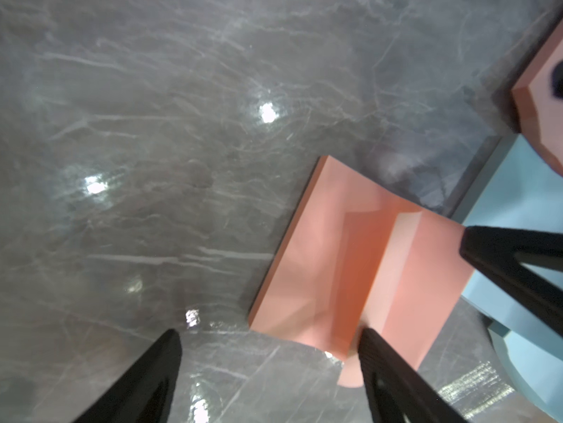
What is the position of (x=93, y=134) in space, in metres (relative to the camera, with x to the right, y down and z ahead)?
(-0.067, -0.026, 0.081)

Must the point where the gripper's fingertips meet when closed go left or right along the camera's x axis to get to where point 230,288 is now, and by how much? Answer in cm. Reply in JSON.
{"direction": "left", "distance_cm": 1.9}

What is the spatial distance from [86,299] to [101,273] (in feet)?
0.038

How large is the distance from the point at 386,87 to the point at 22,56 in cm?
13.4

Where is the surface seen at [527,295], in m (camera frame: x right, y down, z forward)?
(0.077, 0.024, 0.078)

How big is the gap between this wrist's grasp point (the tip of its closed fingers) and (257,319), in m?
0.011

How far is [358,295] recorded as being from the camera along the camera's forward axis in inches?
4.04

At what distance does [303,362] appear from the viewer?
123mm

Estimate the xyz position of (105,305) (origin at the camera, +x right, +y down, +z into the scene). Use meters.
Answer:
(-0.071, 0.035, 0.093)

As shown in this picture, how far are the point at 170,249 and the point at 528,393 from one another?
0.760 ft

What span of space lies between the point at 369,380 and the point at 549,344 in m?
0.106

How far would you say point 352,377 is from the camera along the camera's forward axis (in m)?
0.112

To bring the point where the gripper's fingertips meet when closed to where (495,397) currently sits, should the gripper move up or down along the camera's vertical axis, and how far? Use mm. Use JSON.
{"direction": "down", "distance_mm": 69}

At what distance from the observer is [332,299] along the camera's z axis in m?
0.108

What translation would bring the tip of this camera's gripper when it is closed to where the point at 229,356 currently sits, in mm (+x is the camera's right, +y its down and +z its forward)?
(-21, 15, 15)

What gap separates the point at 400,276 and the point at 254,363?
0.077 meters

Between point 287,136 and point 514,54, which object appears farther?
point 514,54

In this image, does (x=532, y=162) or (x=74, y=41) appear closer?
(x=74, y=41)

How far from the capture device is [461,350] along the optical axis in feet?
0.494

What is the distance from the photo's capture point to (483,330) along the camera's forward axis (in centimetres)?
15.2

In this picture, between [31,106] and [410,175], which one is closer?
[31,106]

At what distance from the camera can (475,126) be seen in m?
0.121

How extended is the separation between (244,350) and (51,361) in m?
0.077

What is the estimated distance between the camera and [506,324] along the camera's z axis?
0.438 ft

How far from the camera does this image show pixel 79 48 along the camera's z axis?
75 millimetres
